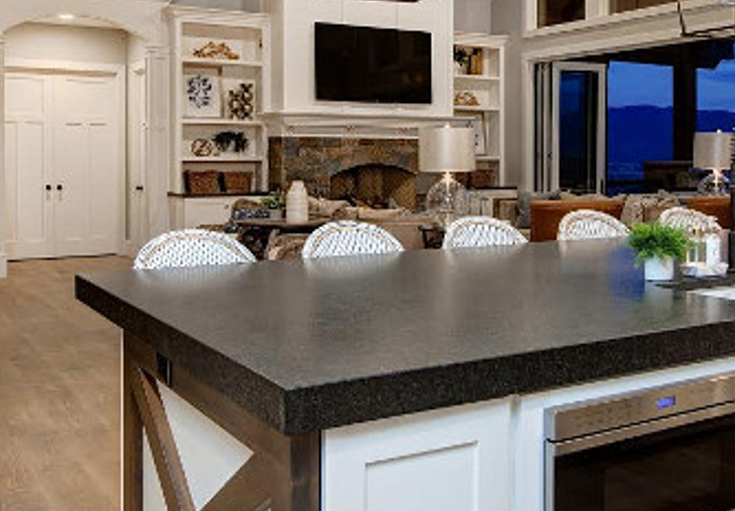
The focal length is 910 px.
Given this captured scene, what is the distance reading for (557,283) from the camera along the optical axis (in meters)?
2.33

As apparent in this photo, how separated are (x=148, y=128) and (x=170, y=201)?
32.0 inches

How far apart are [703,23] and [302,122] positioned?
424cm

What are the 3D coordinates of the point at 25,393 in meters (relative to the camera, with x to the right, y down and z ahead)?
(-1.72, 0.69, 4.97)

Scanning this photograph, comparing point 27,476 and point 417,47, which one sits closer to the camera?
point 27,476

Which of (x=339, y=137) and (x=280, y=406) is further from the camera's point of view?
(x=339, y=137)

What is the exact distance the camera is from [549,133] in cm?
1103

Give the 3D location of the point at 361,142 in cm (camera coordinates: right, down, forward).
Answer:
(-5, -130, 1039)

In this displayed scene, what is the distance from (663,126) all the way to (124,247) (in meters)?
8.80

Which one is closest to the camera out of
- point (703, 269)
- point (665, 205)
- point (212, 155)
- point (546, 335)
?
point (546, 335)

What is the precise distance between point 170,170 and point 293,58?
174cm

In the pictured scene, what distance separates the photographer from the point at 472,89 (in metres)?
11.4

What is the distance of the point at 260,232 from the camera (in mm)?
7750

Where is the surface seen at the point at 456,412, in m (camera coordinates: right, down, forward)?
(0.15, 0.25, 1.47)

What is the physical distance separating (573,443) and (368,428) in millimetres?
387

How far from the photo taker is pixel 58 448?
4.05 metres

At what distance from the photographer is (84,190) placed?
11.3 meters

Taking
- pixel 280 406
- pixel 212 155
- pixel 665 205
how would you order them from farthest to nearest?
pixel 212 155
pixel 665 205
pixel 280 406

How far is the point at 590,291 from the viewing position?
217 centimetres

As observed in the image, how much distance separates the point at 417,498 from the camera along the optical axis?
145cm

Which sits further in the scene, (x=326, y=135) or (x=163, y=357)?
(x=326, y=135)

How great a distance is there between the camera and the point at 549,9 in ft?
35.7

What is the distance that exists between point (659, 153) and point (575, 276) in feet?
43.5
